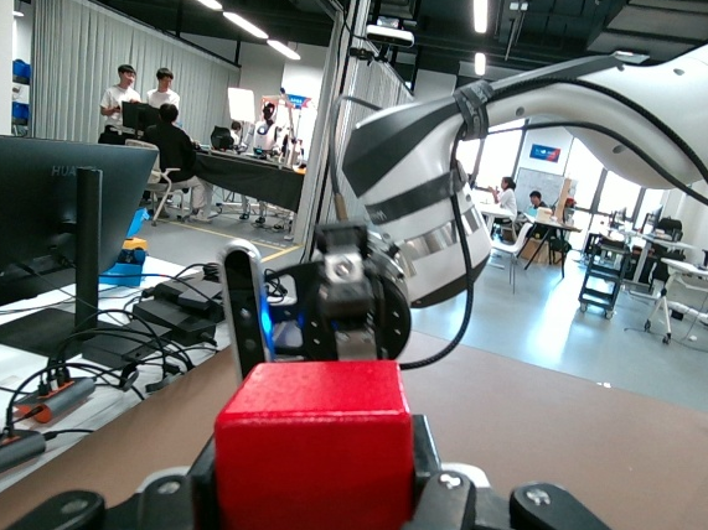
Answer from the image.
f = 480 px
1. distance camera the surface at (372,291)
In m, please. Leave out the unit.
0.358
2. distance camera the surface at (636,123)
In m, please. Leave out the unit.
0.434
3. distance camera the surface at (396,119)
In m, please. Leave out the unit.
0.433
4. distance camera the surface at (172,453)
In m, please. Leave out the unit.
0.673
5. distance camera the surface at (433,410)
In m, please. Leave out the unit.
0.944
6. distance camera the surface at (382,461)
In m, please. Leave out the unit.
0.119
7. How much distance lies between the surface at (636,123) and the surface at (382,461), point to point, in m? Leave out the unit.
0.440
